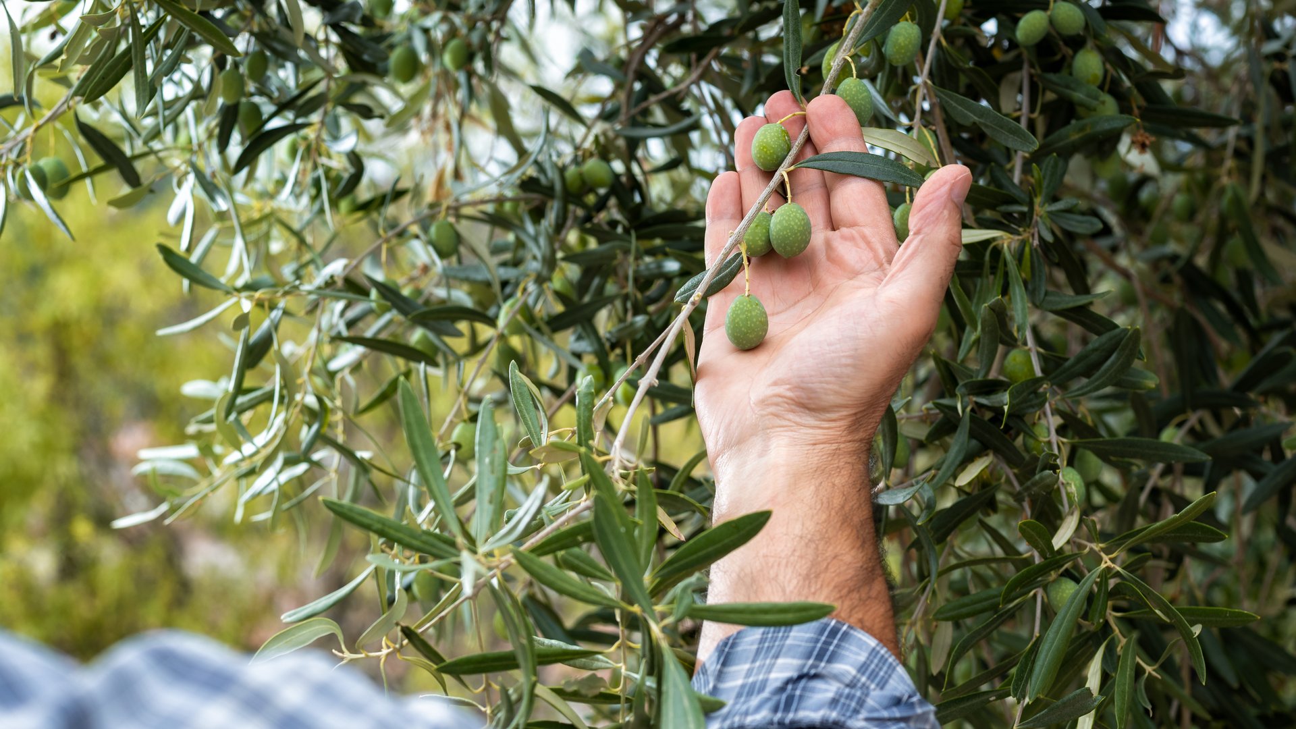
At what distance from the camera does the blue plaid shirt sleeve seen at x=810, y=680 appear, in millimeters? Answer in JSON.
=> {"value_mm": 607}
Quick check: how far is the narrow green leaf seen at x=426, y=458 from the blue plaid shirt sleeve seen at x=810, y=680, in millimeters? Answer in JSON.
=> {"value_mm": 198}
Estimate depth: the spot at pixel x=800, y=543. Measure in millimeters. Answer in JSON.
=> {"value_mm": 651}
